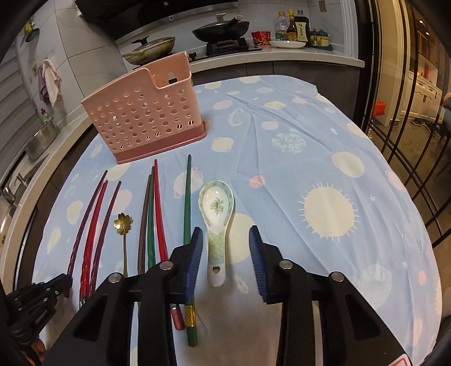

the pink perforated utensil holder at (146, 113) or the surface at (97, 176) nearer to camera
the pink perforated utensil holder at (146, 113)
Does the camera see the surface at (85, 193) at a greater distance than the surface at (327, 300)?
yes
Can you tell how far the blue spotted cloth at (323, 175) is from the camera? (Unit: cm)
19.1 cm
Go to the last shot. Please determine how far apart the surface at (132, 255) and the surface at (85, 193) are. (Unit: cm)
19.7 cm
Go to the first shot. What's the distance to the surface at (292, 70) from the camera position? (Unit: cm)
61.4 cm
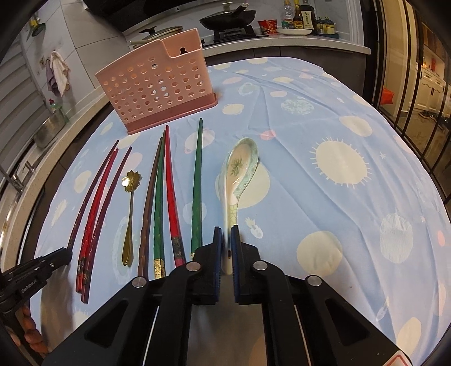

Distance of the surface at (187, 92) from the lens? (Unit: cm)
24.8 cm
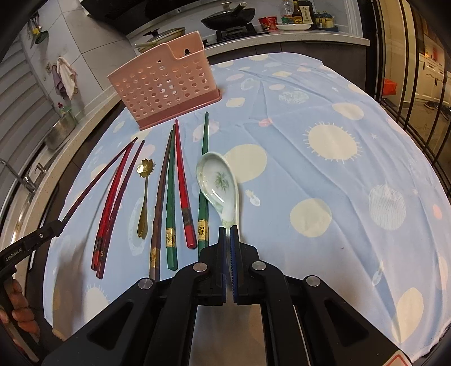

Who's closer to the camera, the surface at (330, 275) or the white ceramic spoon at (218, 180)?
the surface at (330, 275)
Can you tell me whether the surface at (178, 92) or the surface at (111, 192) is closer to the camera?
the surface at (111, 192)
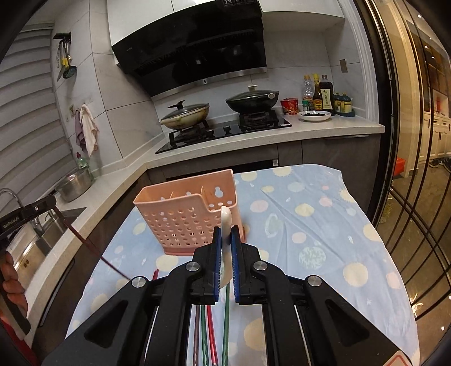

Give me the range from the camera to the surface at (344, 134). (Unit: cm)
67.2 cm
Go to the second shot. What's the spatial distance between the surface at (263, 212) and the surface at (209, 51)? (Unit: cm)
74.8 cm
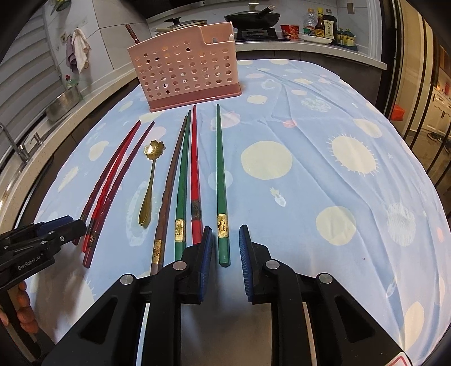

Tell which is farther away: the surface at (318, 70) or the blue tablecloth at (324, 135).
the surface at (318, 70)
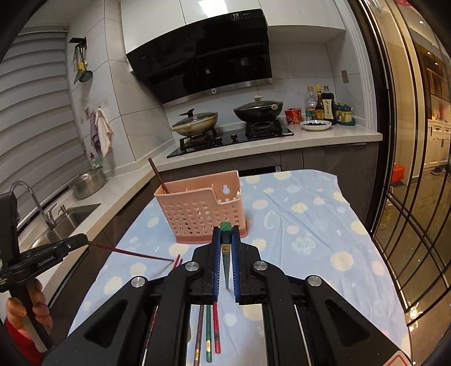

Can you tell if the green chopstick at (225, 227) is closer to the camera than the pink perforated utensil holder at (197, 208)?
yes
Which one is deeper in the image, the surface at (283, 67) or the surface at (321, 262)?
the surface at (283, 67)
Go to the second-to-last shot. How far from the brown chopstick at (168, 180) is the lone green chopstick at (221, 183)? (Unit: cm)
5.5 cm
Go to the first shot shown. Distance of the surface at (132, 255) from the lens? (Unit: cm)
16.6 cm
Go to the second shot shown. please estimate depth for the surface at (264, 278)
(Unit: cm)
7.2 cm
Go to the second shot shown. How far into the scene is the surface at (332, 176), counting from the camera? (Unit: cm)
14.3 cm
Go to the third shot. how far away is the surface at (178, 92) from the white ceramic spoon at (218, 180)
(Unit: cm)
21.8 cm
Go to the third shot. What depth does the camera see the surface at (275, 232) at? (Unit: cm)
13.0 cm
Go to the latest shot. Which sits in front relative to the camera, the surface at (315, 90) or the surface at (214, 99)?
the surface at (315, 90)
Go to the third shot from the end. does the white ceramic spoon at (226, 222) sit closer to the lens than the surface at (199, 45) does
yes
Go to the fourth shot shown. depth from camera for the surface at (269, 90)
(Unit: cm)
87.5 cm
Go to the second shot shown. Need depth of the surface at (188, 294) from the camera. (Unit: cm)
6.3 cm
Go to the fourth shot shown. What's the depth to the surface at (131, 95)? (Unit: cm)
92.8 cm
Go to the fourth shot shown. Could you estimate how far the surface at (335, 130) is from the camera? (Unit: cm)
67.1 cm
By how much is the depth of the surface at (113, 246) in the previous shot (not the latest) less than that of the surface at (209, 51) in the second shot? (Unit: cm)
43.6 cm
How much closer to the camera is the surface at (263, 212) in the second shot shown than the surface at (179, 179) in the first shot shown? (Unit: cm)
8.8 cm
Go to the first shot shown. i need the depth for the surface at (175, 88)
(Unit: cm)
21.0 cm
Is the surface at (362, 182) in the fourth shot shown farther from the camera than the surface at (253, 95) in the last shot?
no
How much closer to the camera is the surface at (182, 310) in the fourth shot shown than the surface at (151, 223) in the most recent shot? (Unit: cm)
48.2 cm
